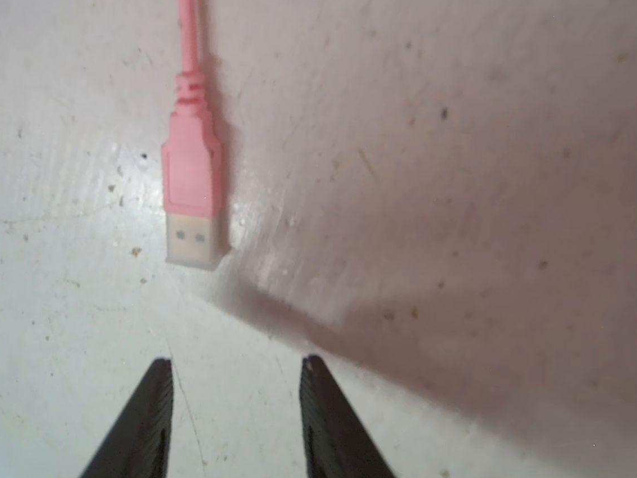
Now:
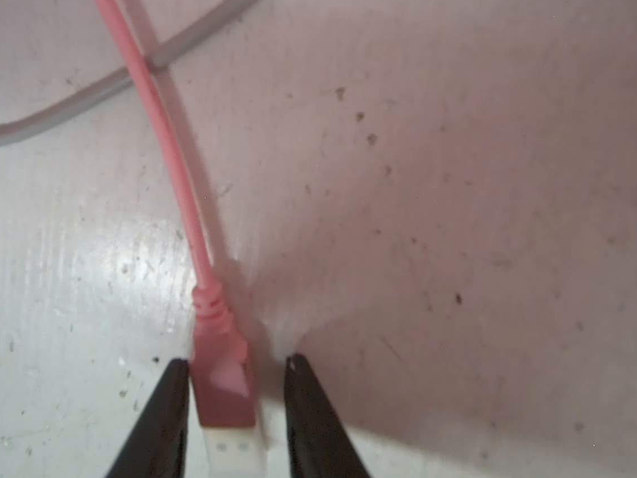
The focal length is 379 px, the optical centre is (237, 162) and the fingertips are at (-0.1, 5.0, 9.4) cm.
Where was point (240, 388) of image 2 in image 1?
[205, 173]
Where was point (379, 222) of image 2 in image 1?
[377, 22]
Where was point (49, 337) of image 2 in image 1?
[53, 125]
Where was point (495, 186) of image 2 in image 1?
out of view
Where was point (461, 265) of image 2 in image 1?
[452, 75]
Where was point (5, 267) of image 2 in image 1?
[21, 52]
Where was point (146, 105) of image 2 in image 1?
out of view
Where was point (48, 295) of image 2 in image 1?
[56, 83]
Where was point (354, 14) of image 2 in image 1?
out of view
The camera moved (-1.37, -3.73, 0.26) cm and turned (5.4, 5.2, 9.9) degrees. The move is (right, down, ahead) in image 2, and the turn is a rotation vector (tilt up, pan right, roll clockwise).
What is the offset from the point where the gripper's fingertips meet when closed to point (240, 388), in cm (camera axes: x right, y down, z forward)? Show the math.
Match in image 1: (205, 173)
Lens distortion: small, but non-square pixels can throw off triangulation
Depth ≈ 9.1 cm
Right of the camera ≈ 0.1 cm
Down from the camera ≈ 5.1 cm
Offset = (right, down, depth) - fingertips = (0.1, 5.1, 9.1) - (-0.1, 5.0, 9.4) = (0.2, 0.1, -0.3) cm
Between the fingers? yes
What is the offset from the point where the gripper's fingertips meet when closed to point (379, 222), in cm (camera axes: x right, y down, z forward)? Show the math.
Match in image 1: (377, 22)
Lens distortion: small
Corrected for the turn = (377, 22) rotated by (-5.4, -5.2, -9.9) degrees = (314, 47)
Shift in y = 47 - 222 = -175 px
Pixels from centre = 47 - 162 = -115 px
Depth = (focal length × move down - pixels from centre × move ahead) / shift = (379 × (-3.73) - (-115) × 0.26) / (-175) = (-1413.67 - (-29.9)) / (-175) = -1383.77 / (-175) = 7.9 cm
Right of the camera = (x - centre x) × depth / focal length = (379 - 237) × 7.9 / 379 = 3.0 cm
Down from the camera = (y - centre y) × depth / focal length = (222 - 162) × 7.9 / 379 = 1.3 cm
Offset = (right, down, depth) - fingertips = (3.0, 1.3, 7.9) - (-0.1, 5.0, 9.4) = (3.1, -3.7, -1.5) cm
Between the fingers? no
